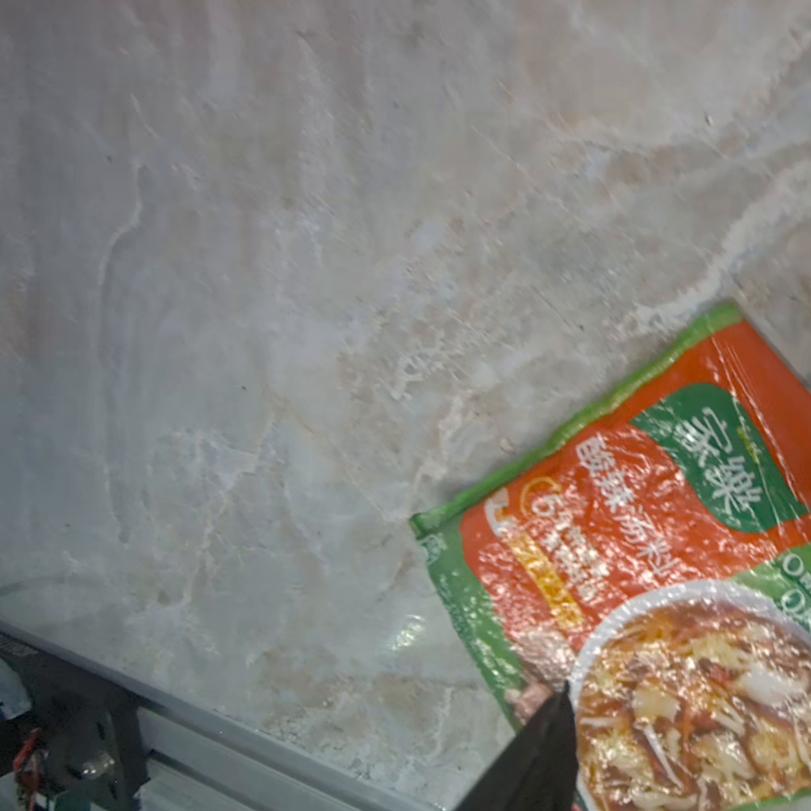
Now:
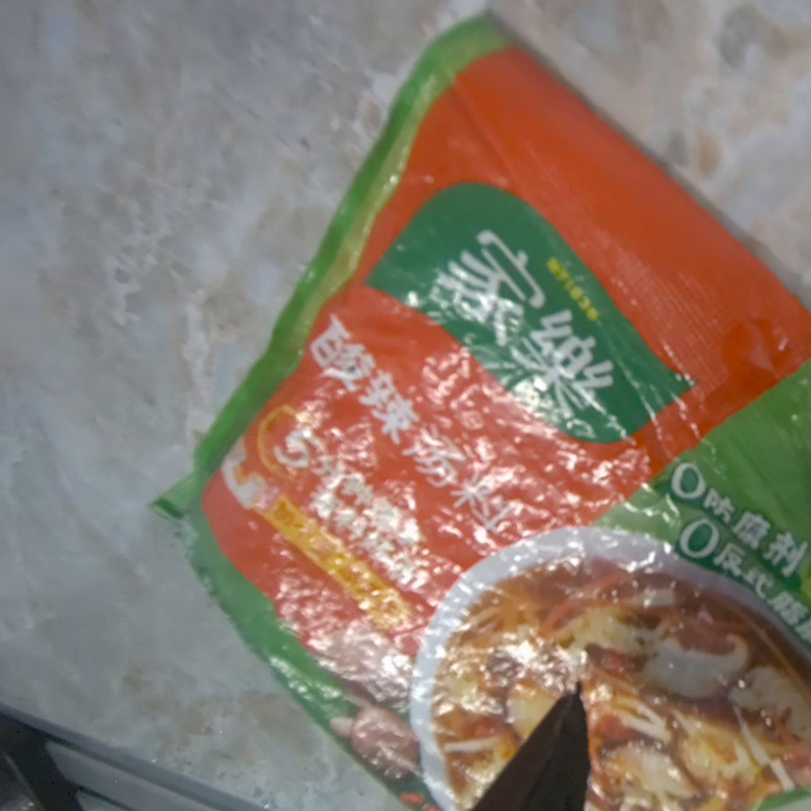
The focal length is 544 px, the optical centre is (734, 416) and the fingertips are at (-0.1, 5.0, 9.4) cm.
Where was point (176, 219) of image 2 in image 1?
[470, 346]
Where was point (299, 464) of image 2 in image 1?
[545, 514]
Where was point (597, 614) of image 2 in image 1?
[714, 638]
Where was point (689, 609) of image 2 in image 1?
[777, 645]
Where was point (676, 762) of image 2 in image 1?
[745, 751]
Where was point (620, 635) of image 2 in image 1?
[726, 654]
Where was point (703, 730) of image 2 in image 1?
[769, 730]
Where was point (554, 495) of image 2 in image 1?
[705, 559]
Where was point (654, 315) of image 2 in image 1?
[794, 469]
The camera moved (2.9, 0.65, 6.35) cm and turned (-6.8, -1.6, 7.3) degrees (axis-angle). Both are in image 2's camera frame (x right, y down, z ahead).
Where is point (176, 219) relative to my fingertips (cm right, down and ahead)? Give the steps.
In image 1: (470, 346)
Lens distortion: small
Corrected for the turn = (470, 346) rotated by (6.8, 1.6, -7.3) degrees = (473, 314)
Disparity in x = 473 − 176 = 297 px
Pixels from centre = 473 − 734 = -261 px
Depth = (focal length × move right − pixels from centre × move ahead) ÷ disparity = (544 × 2.9 − (-261) × 6.35) ÷ 297 = (1577.6 − (-1657.35)) ÷ 297 = 3234.95 ÷ 297 = 10.9 cm
Right of the camera = (x − centre x) × depth ÷ focal length = (176 − 734) × 10.9 ÷ 544 = -11.2 cm
Down from the camera = (y − centre y) × depth ÷ focal length = (219 − 416) × 10.9 ÷ 544 = -3.9 cm
Offset = (right, down, depth) − fingertips = (-11.2, -3.9, 10.9) − (-0.1, 5.0, 9.4) = (-11.1, -8.9, 1.5) cm
Between the fingers? no
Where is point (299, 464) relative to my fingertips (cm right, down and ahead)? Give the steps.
In image 1: (545, 514)
Lens distortion: small
Corrected for the turn = (545, 514) rotated by (6.8, 1.6, -7.3) degrees = (574, 470)
Disparity in x = 574 − 299 = 275 px
Pixels from centre = 574 − 734 = -160 px
Depth = (focal length × move right − pixels from centre × move ahead) ÷ disparity = (544 × 2.9 − (-160) × 6.35) ÷ 275 = (1577.6 − (-1016)) ÷ 275 = 2593.6 ÷ 275 = 9.4 cm
Right of the camera = (x − centre x) × depth ÷ focal length = (299 − 734) × 9.4 ÷ 544 = -7.5 cm
Down from the camera = (y − centre y) × depth ÷ focal length = (464 − 416) × 9.4 ÷ 544 = 0.8 cm
Offset = (right, down, depth) − fingertips = (-7.5, 0.8, 9.4) − (-0.1, 5.0, 9.4) = (-7.4, -4.2, 0.0) cm
Between the fingers? no
